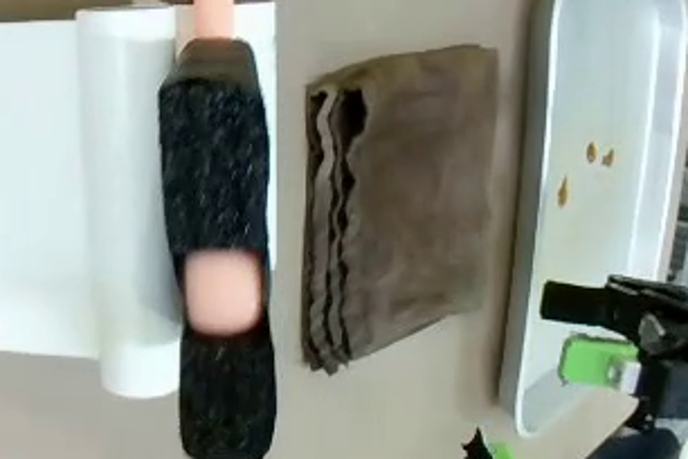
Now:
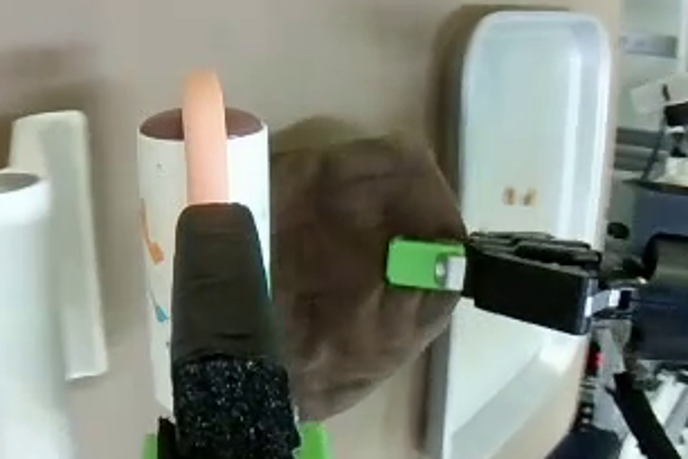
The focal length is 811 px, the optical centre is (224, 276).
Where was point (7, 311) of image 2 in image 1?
[129, 127]
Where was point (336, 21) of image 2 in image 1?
out of view
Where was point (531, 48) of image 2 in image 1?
[614, 9]
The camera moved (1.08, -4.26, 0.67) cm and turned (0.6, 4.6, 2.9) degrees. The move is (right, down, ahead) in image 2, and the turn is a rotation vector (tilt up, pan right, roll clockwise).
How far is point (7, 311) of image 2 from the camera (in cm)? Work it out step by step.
In image 1: (129, 127)
Lens distortion: small
Without the rotation = (129, 127) rotated by (-0.6, -4.6, -2.9) degrees = (55, 141)
Disparity in y = 141 - 311 = -170 px
Pixels from centre = 141 - 276 = -135 px
Depth = (focal length * move down - pixels from centre * move ahead) / disparity = (811 * (-4.26) - (-135) * 0.67) / (-170) = (-3454.86 - (-90.45)) / (-170) = -3364.41 / (-170) = 19.8 cm
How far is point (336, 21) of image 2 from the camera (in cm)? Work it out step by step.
In image 1: out of view, so can't triangulate
Depth by eye: about 41.7 cm
